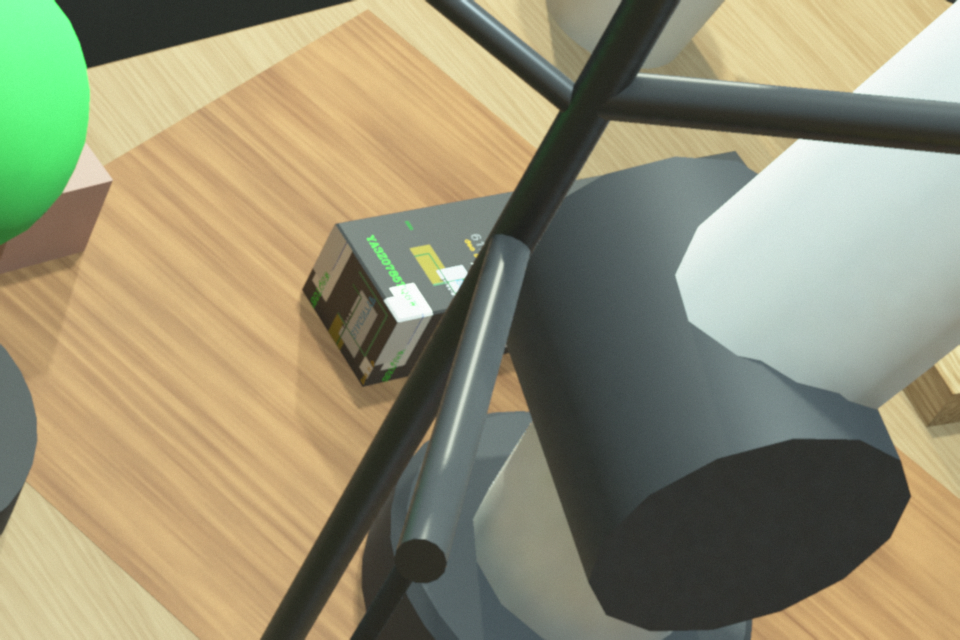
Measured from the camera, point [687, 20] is 1023 mm away.
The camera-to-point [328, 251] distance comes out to 865 mm.
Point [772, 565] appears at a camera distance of 729 mm.
